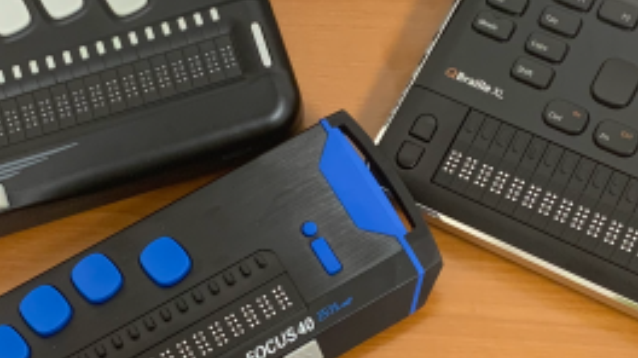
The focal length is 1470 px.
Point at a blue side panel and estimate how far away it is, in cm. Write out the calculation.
Location: (363, 194)
Endpoints: (320, 122), (424, 286)
Size in the image = √((424 − 320)² + (286 − 122)²) = 194 px
True size ≈ 6.7 cm
Depth = focal length × true size / size in the image = 1470 × 6.7 / 194 = 50.8 cm
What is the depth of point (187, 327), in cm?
49.3
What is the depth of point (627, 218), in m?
0.516
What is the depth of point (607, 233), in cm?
51.4
